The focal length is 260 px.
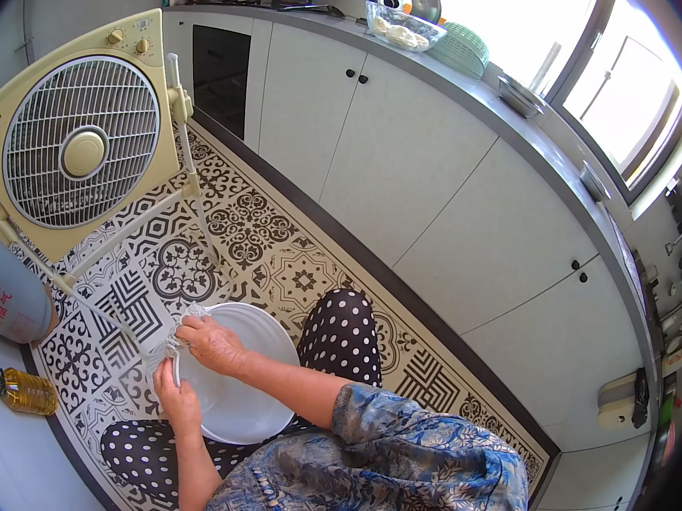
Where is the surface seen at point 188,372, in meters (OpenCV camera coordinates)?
(-0.513, 0.404, 0.726)

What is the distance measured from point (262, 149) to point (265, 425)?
115.3 cm

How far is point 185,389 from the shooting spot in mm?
325

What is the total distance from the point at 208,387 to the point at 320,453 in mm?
608

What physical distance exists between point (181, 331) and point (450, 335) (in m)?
0.97

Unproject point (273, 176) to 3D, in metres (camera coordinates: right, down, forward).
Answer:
(-0.333, -0.404, 1.258)

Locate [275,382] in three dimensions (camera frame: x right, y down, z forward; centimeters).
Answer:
(-9.5, 19.0, 35.2)

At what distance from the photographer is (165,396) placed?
0.973 ft

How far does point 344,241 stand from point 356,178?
30.1cm

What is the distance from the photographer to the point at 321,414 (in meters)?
0.34

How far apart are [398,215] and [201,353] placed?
2.525 feet

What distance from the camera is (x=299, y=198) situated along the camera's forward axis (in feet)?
3.95

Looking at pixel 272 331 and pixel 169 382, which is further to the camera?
pixel 272 331

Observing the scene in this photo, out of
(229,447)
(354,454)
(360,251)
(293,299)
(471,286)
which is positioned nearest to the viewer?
(354,454)

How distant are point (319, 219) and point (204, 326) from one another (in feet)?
2.82

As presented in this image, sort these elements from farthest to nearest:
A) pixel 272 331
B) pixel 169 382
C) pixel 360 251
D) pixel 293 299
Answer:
pixel 360 251 → pixel 293 299 → pixel 272 331 → pixel 169 382

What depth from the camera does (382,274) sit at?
109.2 centimetres

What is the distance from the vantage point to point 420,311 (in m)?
1.03

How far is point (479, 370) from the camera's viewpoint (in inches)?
37.38

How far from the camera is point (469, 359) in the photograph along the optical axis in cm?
96.1

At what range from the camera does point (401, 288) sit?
42.00 inches

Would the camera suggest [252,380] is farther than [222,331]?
No

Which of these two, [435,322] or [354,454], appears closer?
[354,454]
